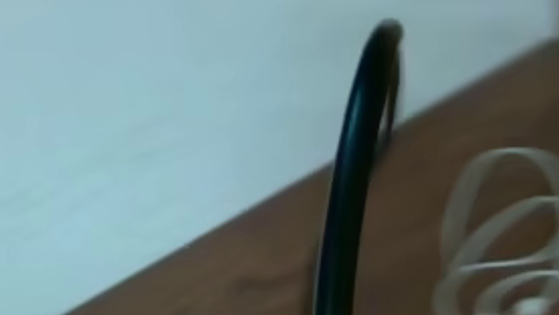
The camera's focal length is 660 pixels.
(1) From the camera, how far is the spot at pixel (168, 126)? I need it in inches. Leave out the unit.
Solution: 21.8
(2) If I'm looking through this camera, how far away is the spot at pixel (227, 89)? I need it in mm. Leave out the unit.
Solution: 551
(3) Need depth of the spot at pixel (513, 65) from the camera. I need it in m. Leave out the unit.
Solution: 0.658
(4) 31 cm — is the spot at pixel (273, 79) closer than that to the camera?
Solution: no
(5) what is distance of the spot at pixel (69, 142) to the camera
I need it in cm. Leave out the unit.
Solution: 52.7
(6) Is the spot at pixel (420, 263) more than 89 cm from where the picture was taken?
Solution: no
